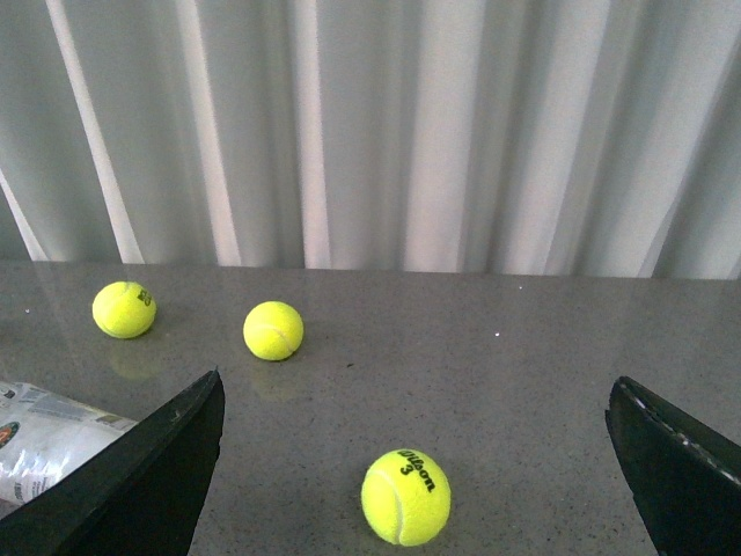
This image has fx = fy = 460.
Report the distance the tennis ball at pixel [405, 495] lies ahead of the fingertips along the gripper's heading. -> 130 mm.
Along the hand's up/down axis, how far is the tennis ball at pixel [405, 495] from the gripper's pointing line? -> Down: 222 mm.
